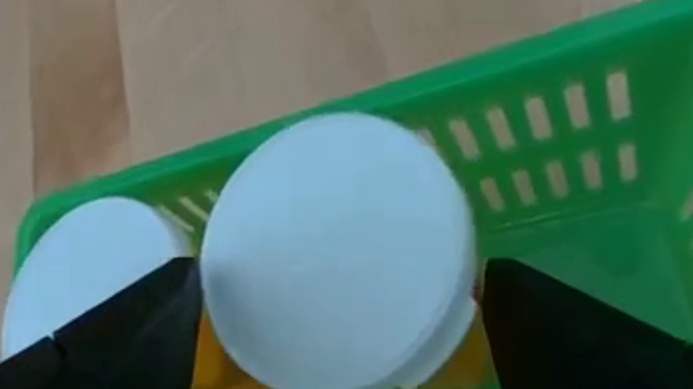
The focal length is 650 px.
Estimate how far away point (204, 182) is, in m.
0.144
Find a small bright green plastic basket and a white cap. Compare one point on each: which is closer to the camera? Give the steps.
Small bright green plastic basket: at (628, 136), depth ≈ 12.7 cm
White cap: at (340, 232), depth ≈ 10.2 cm
Compare the depths: 10.2 < 12.7
Closer to the camera: white cap
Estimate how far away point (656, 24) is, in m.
0.104
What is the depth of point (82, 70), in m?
0.257
